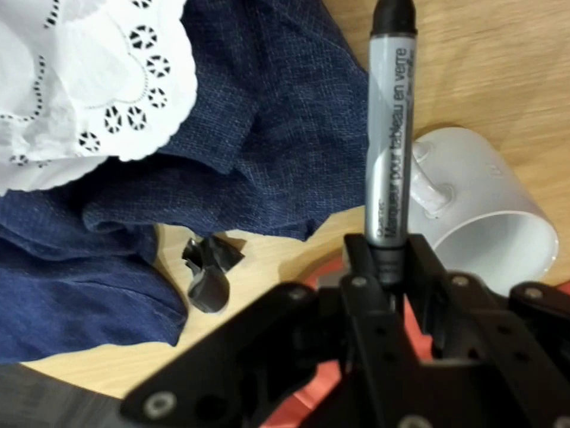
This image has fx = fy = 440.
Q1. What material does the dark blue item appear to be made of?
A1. It appears to be made of woven fabric.

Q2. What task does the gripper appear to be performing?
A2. It appears to be grasping and holding a marker above the table.

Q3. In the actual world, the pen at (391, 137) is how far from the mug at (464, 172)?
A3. Roughly 184 mm

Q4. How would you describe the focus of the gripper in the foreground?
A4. Somewhat blurry

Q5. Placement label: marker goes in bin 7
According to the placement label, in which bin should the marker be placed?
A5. The marker should be placed in bin 7.

